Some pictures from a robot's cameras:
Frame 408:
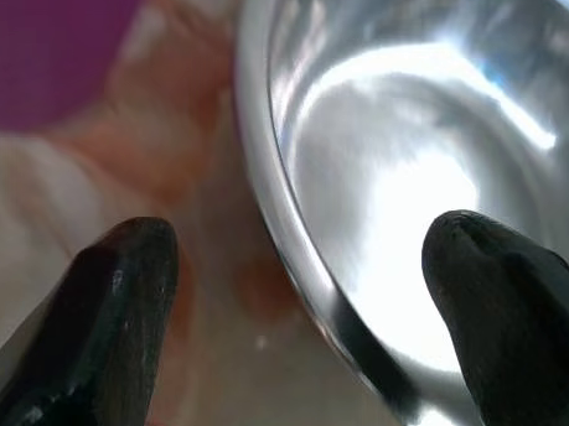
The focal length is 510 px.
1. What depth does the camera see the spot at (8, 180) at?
4.6 inches from the camera.
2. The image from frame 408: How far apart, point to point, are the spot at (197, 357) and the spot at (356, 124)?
3.6 inches or so.
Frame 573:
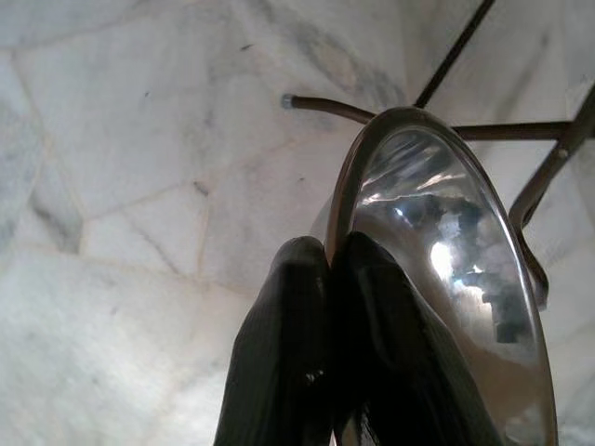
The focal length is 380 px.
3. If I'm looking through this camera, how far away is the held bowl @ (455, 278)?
About 8.1 inches.
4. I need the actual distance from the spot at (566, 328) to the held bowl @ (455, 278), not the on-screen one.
Around 31.2 inches, point to point.
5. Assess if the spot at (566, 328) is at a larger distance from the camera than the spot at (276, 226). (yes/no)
Yes.
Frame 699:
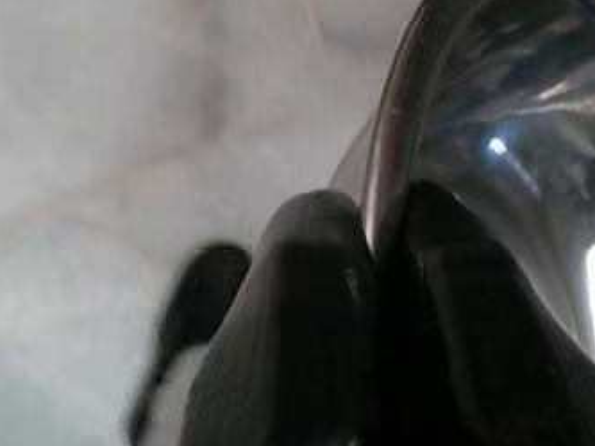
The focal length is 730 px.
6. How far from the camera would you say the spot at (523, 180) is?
Approximately 7.1 inches.
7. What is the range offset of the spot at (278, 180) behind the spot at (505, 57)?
The spot at (278, 180) sits 19.9 inches further back.
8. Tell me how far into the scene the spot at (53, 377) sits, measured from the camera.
Close to 25.1 inches.
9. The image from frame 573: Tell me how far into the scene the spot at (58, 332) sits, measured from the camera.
The spot at (58, 332) sits about 24.1 inches away.
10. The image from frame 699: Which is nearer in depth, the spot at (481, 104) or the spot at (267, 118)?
Should be the spot at (481, 104).
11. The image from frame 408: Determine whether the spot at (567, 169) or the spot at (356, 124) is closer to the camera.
It looks like the spot at (356, 124) is nearer.
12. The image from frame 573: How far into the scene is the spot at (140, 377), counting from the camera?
About 24.5 inches from the camera.
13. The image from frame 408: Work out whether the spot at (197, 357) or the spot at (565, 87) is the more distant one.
The spot at (565, 87), it's more distant.
